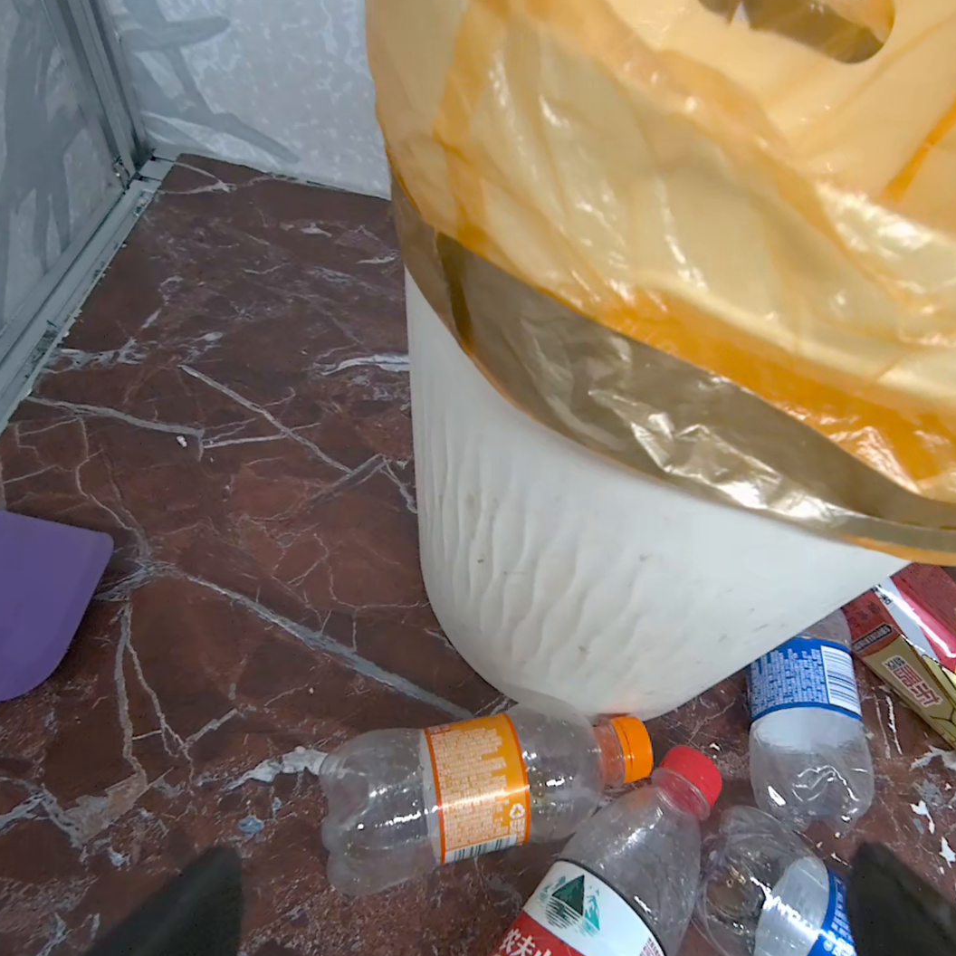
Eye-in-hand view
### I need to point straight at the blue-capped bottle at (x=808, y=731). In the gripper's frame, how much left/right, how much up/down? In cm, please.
14.5 centimeters right / 14.6 centimeters down.

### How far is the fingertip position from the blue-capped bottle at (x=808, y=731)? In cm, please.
About 27.6 centimeters.

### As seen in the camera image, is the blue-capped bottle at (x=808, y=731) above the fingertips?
Yes.

